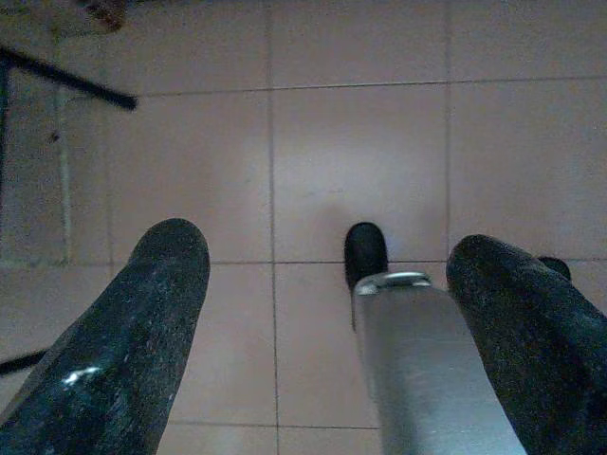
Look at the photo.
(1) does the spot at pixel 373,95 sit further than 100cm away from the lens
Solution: No.
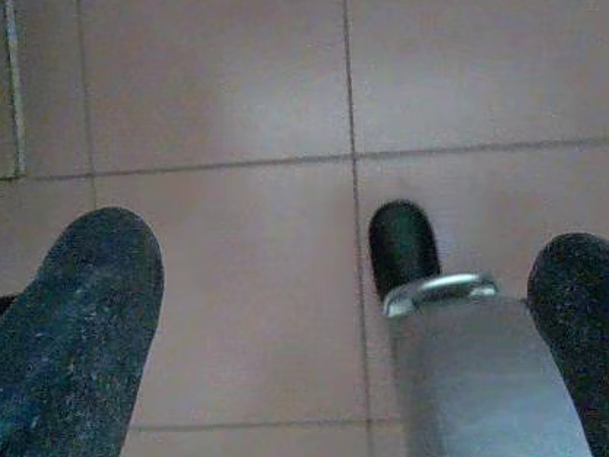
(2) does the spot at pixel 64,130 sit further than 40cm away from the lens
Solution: Yes.
